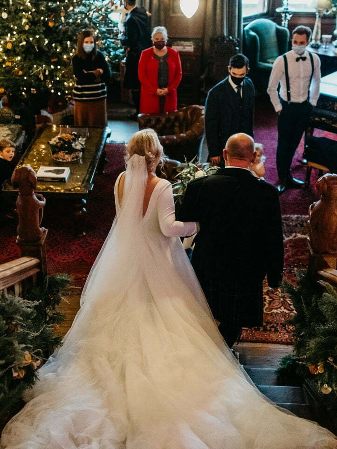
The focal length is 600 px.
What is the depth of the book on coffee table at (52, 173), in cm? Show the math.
Edges: (36, 172), (69, 174)
Actual size ≈ 33.0 cm
Size in pixels = sqrt((69 - 36)^2 + (174 - 172)^2) = 33 px
Distance from the camera = focal length * actual size / size in pixels = 600 * 33.0 / 33 = 600.0 cm
